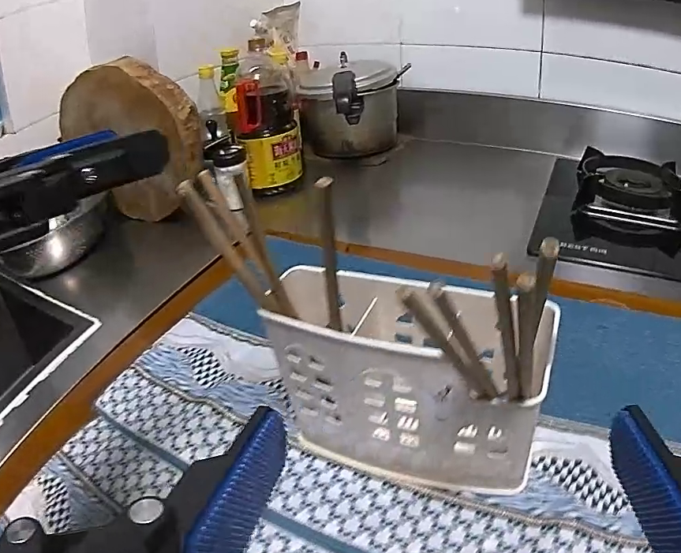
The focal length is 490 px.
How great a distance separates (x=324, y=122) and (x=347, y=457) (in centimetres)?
76.0

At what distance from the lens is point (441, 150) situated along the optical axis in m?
1.042

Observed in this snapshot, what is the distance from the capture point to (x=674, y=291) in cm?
53.4

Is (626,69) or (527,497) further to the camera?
(626,69)

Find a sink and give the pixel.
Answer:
[13, 340]

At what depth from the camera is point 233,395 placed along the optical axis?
1.500ft

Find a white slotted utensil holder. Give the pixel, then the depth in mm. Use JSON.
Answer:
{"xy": [413, 402], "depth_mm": 304}

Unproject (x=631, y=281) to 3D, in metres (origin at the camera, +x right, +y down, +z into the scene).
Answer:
(0.385, 0.005, 0.565)

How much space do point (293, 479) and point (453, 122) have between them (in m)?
0.914

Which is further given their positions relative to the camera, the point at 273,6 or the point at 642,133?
the point at 273,6

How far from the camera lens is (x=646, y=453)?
8.5 cm

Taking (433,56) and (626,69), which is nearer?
(626,69)

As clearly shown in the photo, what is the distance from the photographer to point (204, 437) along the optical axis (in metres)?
0.416

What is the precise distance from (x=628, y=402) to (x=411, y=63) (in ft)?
3.045

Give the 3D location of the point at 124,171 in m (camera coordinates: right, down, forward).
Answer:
(-0.086, -0.040, 0.174)

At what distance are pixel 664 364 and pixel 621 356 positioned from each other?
0.046 metres

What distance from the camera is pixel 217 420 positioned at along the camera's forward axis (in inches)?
17.01

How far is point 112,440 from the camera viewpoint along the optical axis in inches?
16.77

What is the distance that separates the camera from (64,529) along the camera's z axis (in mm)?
343
